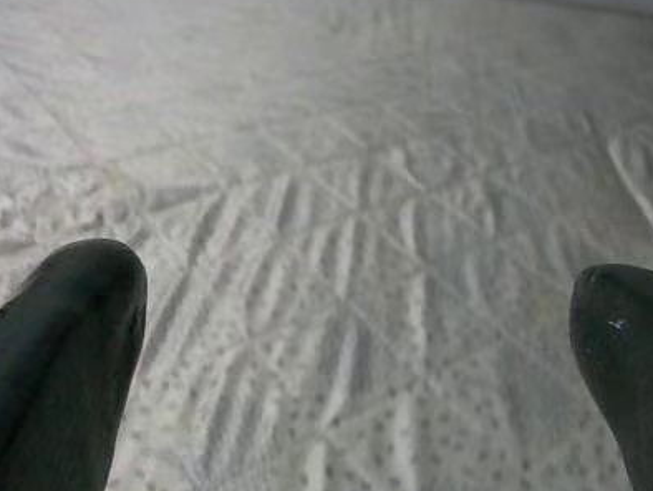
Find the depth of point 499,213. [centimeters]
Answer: 72.1 cm
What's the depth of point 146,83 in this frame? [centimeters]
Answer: 84.5 cm
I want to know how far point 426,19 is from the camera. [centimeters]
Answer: 113.5 cm
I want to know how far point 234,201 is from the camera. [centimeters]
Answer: 67.5 cm
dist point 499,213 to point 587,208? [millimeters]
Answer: 110 mm
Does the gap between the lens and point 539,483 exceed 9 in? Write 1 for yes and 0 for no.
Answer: 1
